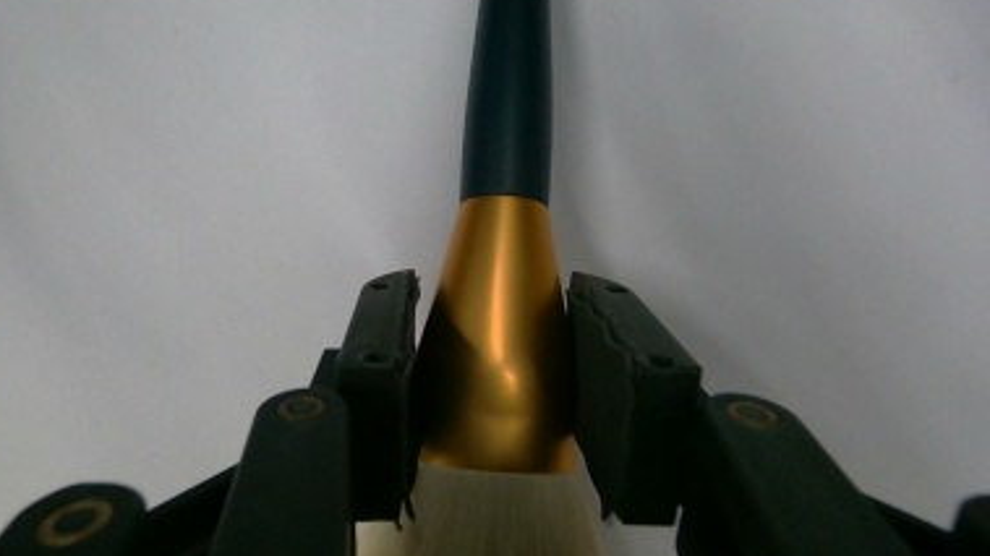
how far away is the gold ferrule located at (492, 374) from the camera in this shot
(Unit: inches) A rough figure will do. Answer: approximately 3 in
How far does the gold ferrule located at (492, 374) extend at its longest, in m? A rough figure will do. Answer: approximately 0.04 m
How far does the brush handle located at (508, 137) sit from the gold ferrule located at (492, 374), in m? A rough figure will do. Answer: approximately 0.04 m
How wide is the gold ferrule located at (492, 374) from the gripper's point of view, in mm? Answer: approximately 22 mm
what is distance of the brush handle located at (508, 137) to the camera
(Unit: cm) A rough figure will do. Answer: approximately 9 cm
